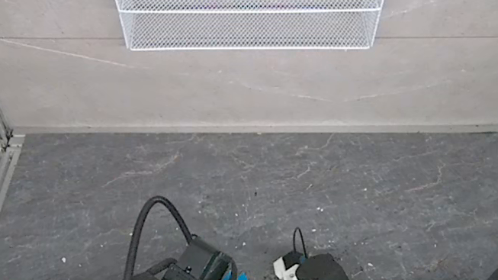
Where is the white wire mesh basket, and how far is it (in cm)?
(191, 6), 103.0 cm
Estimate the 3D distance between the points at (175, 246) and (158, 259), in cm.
4.0
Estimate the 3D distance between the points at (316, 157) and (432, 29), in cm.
34.2
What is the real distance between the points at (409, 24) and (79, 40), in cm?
64.1
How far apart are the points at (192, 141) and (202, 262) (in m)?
0.558
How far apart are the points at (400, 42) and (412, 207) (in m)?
0.328
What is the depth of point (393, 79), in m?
1.179
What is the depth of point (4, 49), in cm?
111.3
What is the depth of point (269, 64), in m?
1.148
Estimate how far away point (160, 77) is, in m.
1.182
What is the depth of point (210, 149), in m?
1.204
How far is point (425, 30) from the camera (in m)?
1.090
